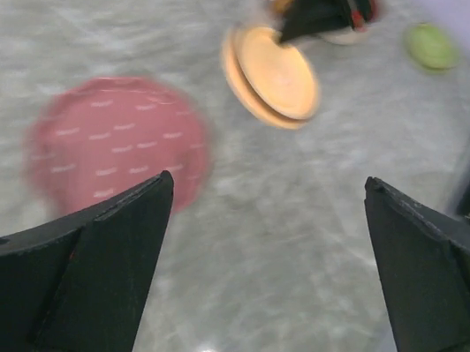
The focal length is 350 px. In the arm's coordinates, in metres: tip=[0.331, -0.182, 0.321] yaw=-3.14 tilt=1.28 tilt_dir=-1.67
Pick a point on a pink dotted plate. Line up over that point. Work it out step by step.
Pink dotted plate: pixel (112, 131)
Where the gripper would land: (197, 245)
Offset right in the picture ≈ -0.116 m
Offset up in the picture ≈ 0.126 m
Picture right, in the arm's axes = (cos(yaw), sin(yaw)) = (cos(-3.14), sin(-3.14)) = (-1.000, -0.002)
Picture up, in the arm's axes = (-sin(yaw), cos(yaw)) = (0.002, -1.000)
Move = offset right * picture right + offset up * picture up = -0.116 * (-1.000, -0.002) + 0.126 * (0.002, -1.000) = (0.116, -0.126) m
Goal = tip + move = (0.331, -0.182) + (0.116, -0.126) = (0.447, -0.308) m
Length of the move = sqrt(0.116^2 + (-0.126)^2) = 0.171 m
Lined up before the move (within 0.02 m)? 0.171 >= 0.02, so no
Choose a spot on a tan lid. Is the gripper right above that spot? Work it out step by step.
Tan lid: pixel (277, 71)
Where the gripper would land: (197, 245)
Offset right in the picture ≈ 0.052 m
Offset up in the picture ≈ 0.167 m
Picture right, in the arm's axes = (cos(yaw), sin(yaw)) = (cos(-3.14), sin(-3.14)) = (-1.000, -0.002)
Picture up, in the arm's axes = (-sin(yaw), cos(yaw)) = (0.002, -1.000)
Move = offset right * picture right + offset up * picture up = 0.052 * (-1.000, -0.002) + 0.167 * (0.002, -1.000) = (-0.052, -0.167) m
Goal = tip + move = (0.331, -0.182) + (-0.052, -0.167) = (0.279, -0.349) m
Length of the move = sqrt((-0.052)^2 + (-0.167)^2) = 0.175 m
Lined up (within 0.02 m)? 0.175 >= 0.02, so no
